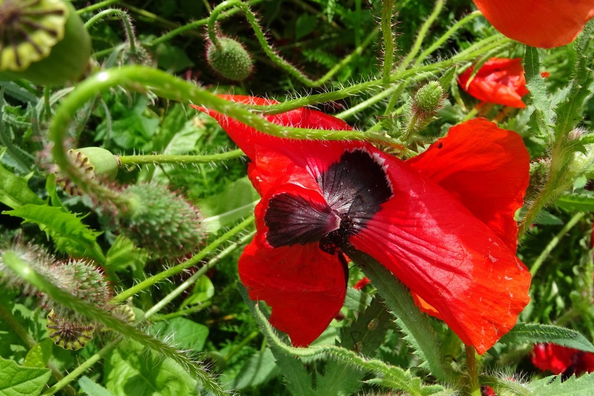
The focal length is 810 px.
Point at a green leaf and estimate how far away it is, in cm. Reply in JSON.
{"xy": [62, 229], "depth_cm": 26.7}
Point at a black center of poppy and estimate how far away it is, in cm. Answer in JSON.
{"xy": [340, 206], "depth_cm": 25.1}
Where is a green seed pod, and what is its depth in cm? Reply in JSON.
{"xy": [160, 221], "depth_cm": 22.4}
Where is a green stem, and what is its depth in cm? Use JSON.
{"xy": [183, 265], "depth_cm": 26.8}
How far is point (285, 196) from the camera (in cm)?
24.2
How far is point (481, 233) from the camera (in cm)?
23.9
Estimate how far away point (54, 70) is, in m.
0.186
